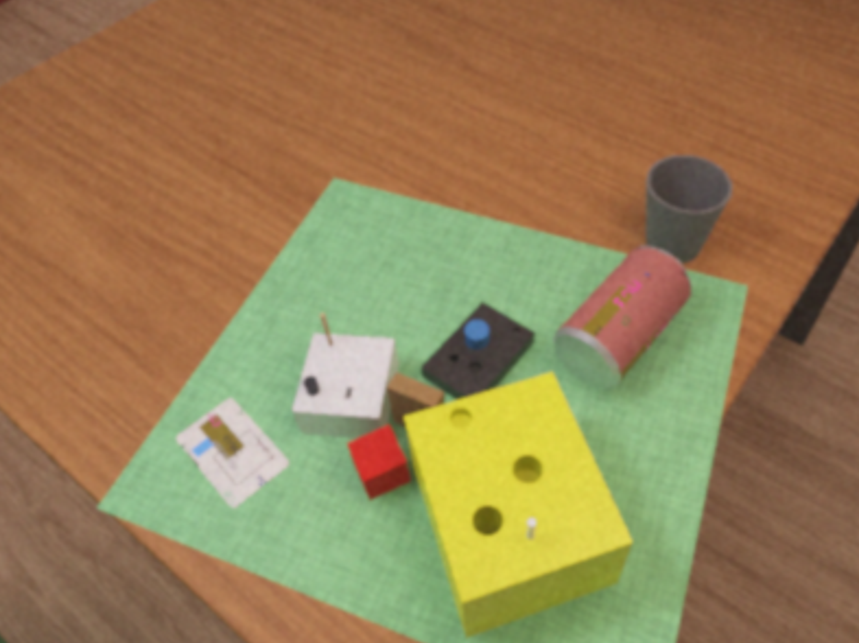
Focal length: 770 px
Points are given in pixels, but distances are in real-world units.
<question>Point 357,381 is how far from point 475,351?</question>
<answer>approx. 11cm</answer>
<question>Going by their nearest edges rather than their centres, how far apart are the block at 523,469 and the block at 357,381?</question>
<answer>approx. 3cm</answer>
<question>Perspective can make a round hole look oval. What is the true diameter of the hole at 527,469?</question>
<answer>approx. 2cm</answer>
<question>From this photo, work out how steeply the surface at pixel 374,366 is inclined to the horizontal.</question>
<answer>approx. 1 deg</answer>
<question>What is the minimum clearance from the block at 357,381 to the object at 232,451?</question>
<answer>approx. 2cm</answer>
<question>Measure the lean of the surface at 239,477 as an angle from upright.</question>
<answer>approx. 90 deg</answer>
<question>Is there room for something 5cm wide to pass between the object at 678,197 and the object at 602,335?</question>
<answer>nope</answer>
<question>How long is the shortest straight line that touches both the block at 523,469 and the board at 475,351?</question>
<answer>approx. 3cm</answer>
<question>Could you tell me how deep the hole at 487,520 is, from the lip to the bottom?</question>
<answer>approx. 4cm</answer>
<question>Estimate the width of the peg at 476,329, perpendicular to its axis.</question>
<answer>approx. 2cm</answer>
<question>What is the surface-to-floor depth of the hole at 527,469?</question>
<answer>approx. 2cm</answer>
